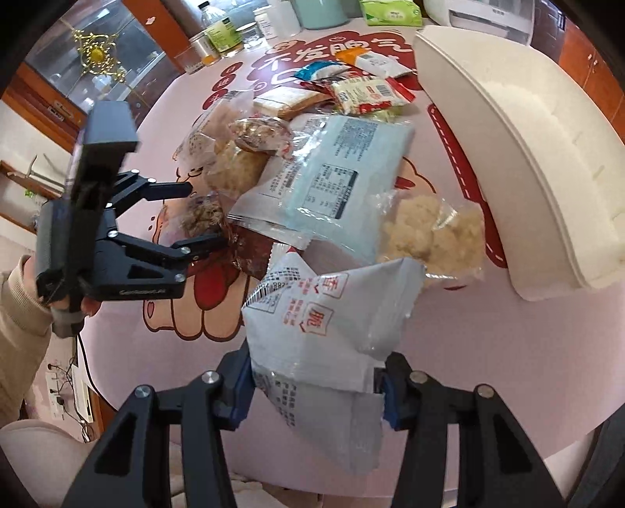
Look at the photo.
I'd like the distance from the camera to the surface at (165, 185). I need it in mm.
~200 millimetres
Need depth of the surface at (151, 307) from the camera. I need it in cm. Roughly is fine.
~23 centimetres
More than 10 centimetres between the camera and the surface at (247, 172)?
yep
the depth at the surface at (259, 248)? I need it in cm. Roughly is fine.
~19 centimetres
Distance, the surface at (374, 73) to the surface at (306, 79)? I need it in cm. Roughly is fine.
~9 centimetres
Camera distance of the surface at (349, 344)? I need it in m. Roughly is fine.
~0.09 metres
